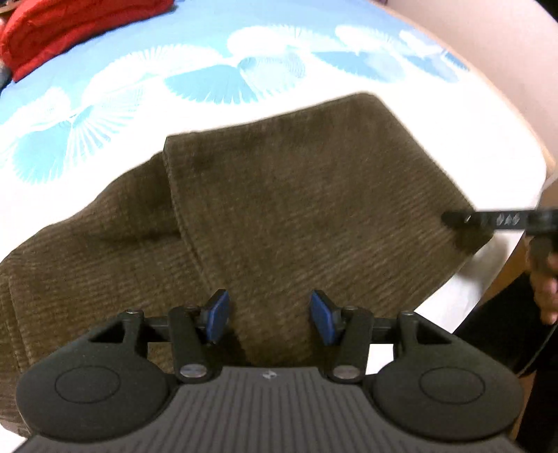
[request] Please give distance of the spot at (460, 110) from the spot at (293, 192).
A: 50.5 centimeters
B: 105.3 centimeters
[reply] A
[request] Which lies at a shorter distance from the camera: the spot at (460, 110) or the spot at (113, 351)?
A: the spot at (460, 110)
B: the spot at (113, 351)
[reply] B
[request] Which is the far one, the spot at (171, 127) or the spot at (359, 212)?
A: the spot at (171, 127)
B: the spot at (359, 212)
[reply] A
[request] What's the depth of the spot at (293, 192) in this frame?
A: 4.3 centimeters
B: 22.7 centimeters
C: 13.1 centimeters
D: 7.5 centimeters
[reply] B
